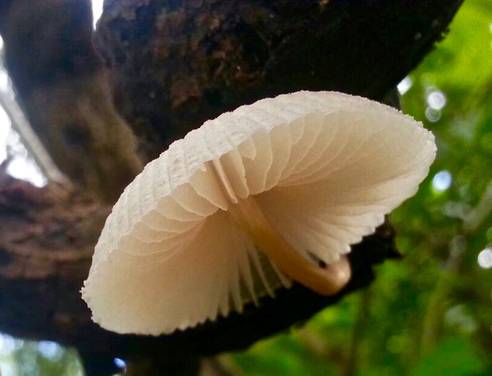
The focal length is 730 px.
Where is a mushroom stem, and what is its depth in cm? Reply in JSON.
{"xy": [285, 252], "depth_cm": 10.2}
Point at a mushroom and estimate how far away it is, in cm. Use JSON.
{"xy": [253, 209], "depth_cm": 10.0}
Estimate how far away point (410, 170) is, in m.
0.10
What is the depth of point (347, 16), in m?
0.10
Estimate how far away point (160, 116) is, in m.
0.11
